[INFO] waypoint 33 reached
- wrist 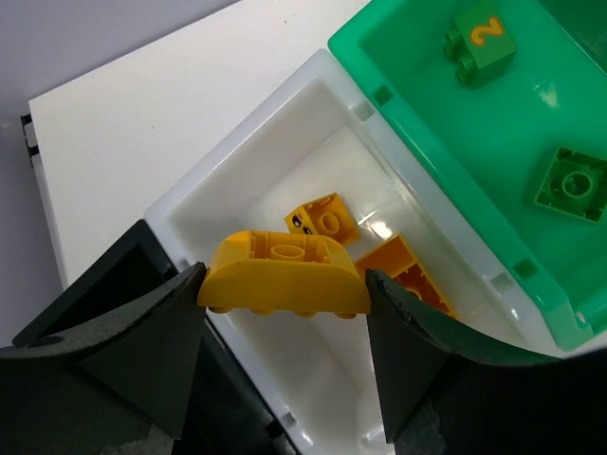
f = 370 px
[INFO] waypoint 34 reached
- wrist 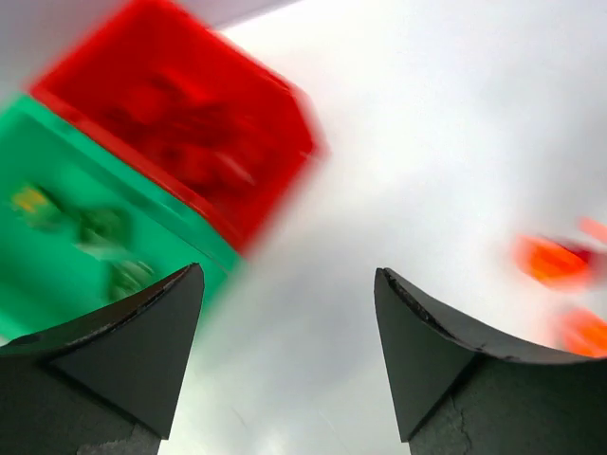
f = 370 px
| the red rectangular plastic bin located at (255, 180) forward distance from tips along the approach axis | 148 millimeters. |
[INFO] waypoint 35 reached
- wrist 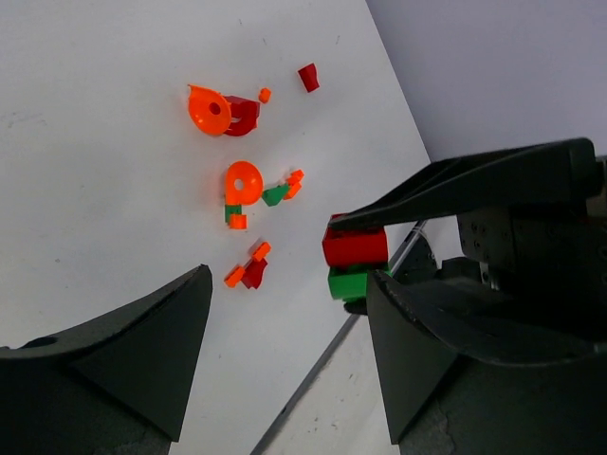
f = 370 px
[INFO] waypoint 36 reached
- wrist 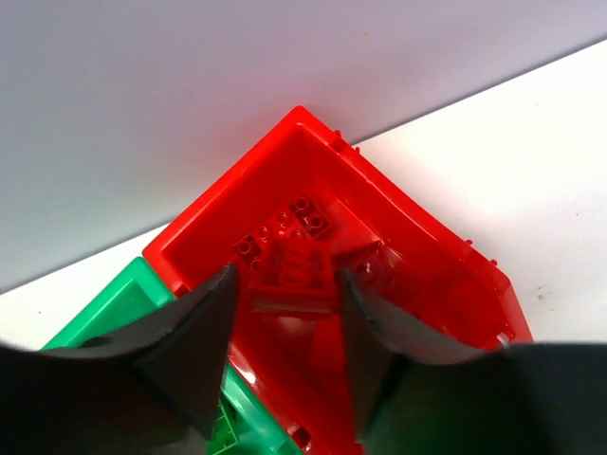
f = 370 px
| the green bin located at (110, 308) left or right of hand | Left. |
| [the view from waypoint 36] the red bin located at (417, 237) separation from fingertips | 76 millimeters. |
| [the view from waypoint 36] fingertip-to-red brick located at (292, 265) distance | 4 millimeters. |
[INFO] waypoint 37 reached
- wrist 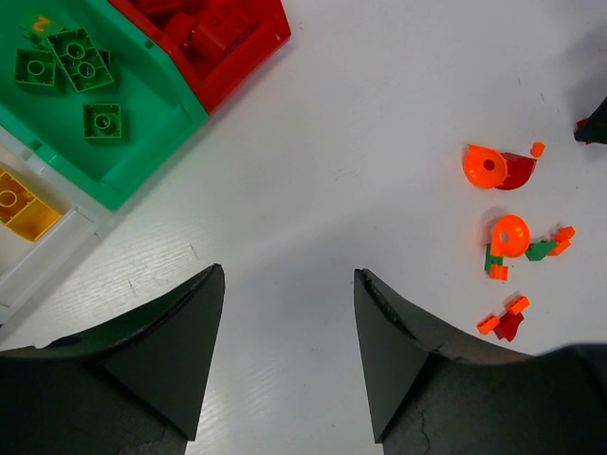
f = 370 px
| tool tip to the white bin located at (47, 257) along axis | 87 millimeters. |
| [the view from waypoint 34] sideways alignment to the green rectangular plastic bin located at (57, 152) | Left: 181 millimeters. |
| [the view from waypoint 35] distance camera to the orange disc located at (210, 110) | 387 millimeters. |
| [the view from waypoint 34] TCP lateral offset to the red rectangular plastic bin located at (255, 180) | Left: 35 millimeters. |
